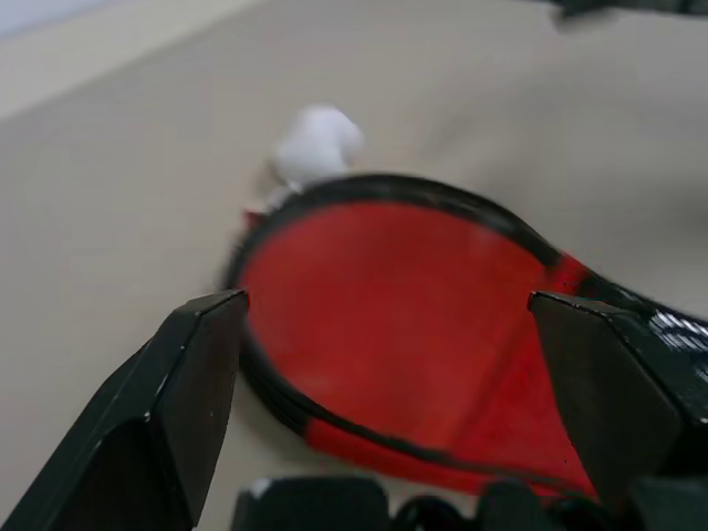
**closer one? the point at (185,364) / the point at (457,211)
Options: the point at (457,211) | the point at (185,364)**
the point at (185,364)

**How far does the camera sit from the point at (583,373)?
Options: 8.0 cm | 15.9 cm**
8.0 cm

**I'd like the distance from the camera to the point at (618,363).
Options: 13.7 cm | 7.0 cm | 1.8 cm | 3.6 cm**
7.0 cm

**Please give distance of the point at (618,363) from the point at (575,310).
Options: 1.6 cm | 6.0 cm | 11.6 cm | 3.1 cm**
1.6 cm

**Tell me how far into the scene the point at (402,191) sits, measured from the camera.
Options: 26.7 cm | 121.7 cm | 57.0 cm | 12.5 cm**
26.7 cm

